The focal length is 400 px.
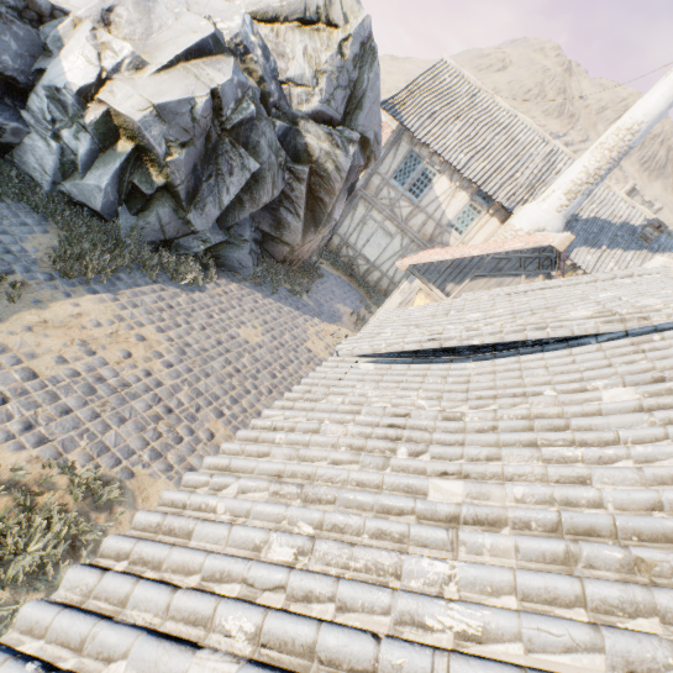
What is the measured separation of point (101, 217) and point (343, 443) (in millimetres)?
8862

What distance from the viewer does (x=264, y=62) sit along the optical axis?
10.5 meters

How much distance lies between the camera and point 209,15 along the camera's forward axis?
9.84m

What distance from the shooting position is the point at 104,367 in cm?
617

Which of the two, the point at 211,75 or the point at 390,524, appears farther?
the point at 211,75

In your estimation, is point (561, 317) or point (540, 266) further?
point (540, 266)

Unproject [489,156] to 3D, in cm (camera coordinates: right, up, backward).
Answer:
(584, 689, -1561)

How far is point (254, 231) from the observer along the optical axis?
39.2 feet

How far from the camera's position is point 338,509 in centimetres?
192

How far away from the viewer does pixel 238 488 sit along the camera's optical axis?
214cm

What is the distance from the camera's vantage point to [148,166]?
9052 millimetres

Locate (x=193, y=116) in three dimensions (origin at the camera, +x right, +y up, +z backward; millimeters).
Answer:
(-3216, 4889, -8872)

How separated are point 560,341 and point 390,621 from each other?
3335mm

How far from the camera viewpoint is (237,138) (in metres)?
10.1

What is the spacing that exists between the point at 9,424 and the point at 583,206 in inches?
719

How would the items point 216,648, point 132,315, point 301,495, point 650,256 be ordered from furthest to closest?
point 650,256, point 132,315, point 301,495, point 216,648

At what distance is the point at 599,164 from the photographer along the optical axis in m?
13.1

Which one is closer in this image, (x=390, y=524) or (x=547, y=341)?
(x=390, y=524)

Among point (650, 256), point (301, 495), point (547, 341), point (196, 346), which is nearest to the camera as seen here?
point (301, 495)

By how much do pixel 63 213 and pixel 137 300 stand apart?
105 inches

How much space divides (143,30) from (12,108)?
135 inches

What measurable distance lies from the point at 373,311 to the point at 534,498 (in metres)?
14.4

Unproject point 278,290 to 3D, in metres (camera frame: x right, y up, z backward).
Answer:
(-1.80, 1.38, -12.11)
